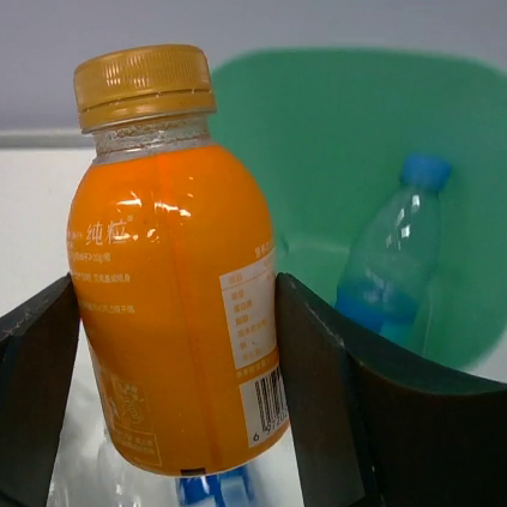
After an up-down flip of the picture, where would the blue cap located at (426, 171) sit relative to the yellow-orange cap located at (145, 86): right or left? right
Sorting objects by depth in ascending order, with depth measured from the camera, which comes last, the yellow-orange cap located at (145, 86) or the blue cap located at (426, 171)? the blue cap
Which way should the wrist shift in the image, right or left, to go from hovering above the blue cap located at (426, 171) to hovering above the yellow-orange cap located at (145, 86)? left
